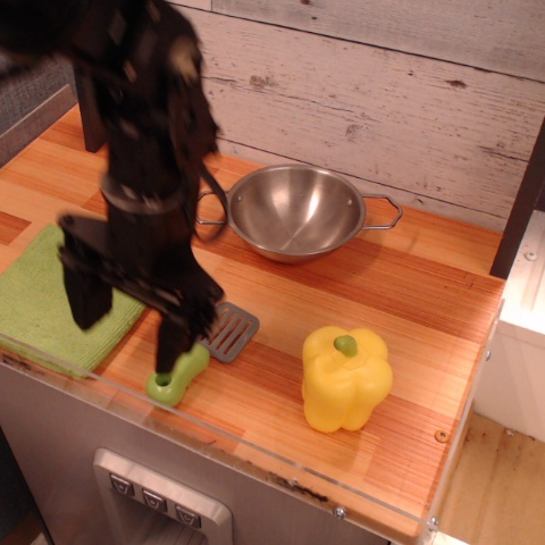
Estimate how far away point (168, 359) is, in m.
0.37
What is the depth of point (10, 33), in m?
0.21
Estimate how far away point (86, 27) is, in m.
0.21
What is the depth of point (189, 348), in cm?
39.6
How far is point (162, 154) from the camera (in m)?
0.31
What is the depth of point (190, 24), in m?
0.28
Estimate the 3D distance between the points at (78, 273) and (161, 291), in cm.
4.7
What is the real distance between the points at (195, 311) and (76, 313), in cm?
8.2
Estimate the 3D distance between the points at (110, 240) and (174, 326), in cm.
5.5
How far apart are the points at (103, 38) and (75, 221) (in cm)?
14.9
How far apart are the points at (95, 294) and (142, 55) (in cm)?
17.6
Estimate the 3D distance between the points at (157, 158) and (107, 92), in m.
0.04
